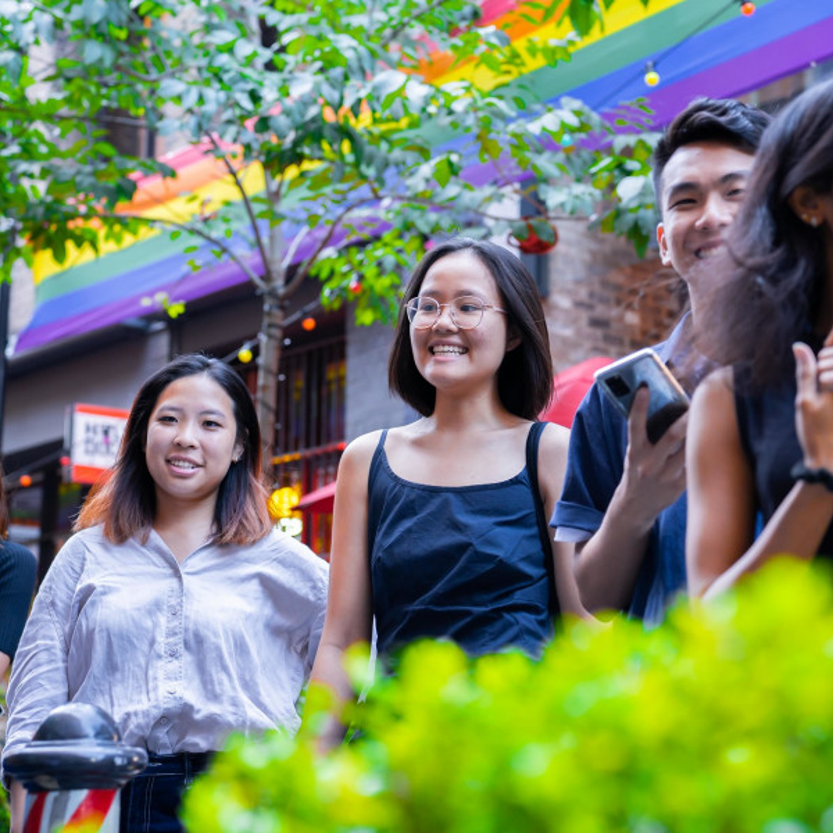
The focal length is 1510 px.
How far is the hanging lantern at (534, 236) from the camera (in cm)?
817.2
